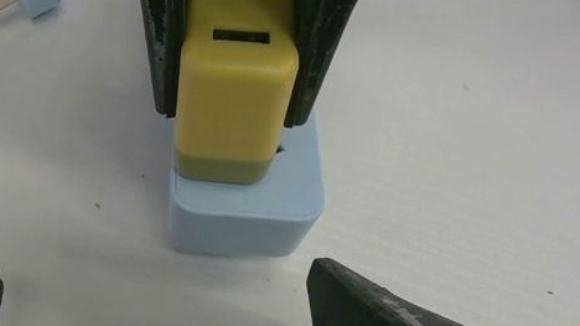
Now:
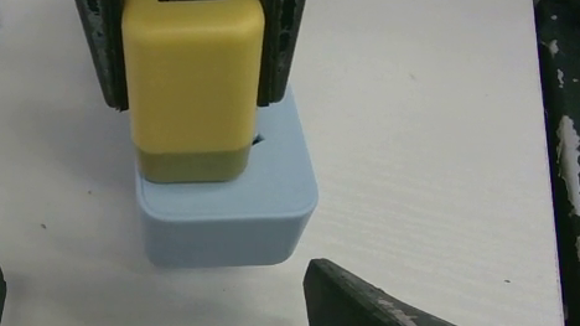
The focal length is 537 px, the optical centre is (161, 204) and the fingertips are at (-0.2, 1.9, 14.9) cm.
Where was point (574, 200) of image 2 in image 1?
out of view
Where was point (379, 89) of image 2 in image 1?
[432, 98]
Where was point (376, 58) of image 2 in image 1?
[430, 68]
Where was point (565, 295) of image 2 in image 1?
out of view
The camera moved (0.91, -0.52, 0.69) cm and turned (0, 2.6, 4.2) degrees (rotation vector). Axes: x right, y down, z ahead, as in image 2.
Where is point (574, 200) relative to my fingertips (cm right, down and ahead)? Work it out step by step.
Match in image 1: out of view, so can't triangulate
Depth by eye ≈ 19.2 cm
Right of the camera ≈ 15.0 cm
Down from the camera ≈ -0.1 cm
From the fingertips = (right, down, depth) - fingertips = (15.0, -0.1, 19.2) - (-0.2, 1.9, 14.9) = (15.2, -2.0, 4.3) cm
Would closing now pinch that exact spot? no
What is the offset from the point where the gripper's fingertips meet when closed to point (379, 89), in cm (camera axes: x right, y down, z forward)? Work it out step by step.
Match in image 1: (432, 98)
Lens distortion: small
Corrected for the turn = (432, 98) rotated by (0, -2.6, -4.2) degrees = (394, 82)
Shift in x = 394 - 379 = 15 px
Pixels from centre = 394 - 161 = 233 px
Depth = (focal length × move right - pixels from centre × move ahead) / shift = (537 × 0.91 - 233 × 0.69) / 15 = (488.67 - 160.77) / 15 = 327.9 / 15 = 21.9 cm
Right of the camera = (x - centre x) × depth / focal length = (379 - 161) × 21.9 / 537 = 8.9 cm
Down from the camera = (y - centre y) × depth / focal length = (89 - 204) × 21.9 / 537 = -4.7 cm
From the fingertips = (right, down, depth) - fingertips = (8.9, -4.7, 21.9) - (-0.2, 1.9, 14.9) = (9.1, -6.6, 7.0) cm
Would closing now pinch that exact spot? no
